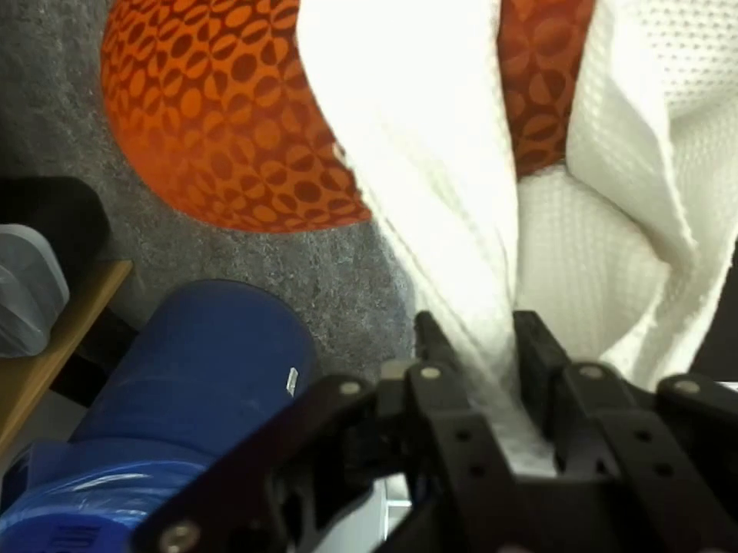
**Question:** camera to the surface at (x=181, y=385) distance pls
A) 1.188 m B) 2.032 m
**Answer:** A

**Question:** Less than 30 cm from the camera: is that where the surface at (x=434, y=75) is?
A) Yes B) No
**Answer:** A

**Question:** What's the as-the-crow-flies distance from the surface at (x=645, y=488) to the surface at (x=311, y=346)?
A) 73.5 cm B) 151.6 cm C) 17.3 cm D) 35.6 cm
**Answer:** B

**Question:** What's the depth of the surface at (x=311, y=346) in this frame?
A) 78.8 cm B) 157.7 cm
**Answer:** B

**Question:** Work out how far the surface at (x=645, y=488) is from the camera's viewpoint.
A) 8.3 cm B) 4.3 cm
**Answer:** A

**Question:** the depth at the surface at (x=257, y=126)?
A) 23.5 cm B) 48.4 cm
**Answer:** A

